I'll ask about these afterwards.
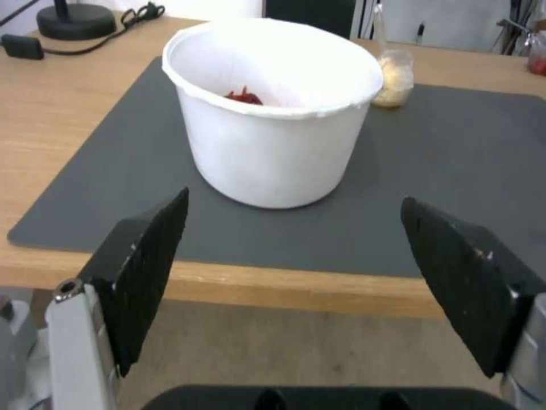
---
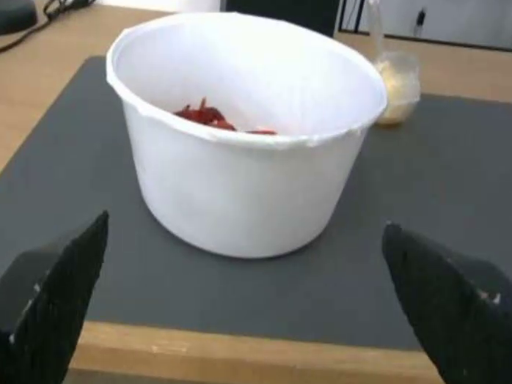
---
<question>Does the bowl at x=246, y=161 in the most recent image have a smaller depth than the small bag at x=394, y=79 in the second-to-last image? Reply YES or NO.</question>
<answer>YES</answer>
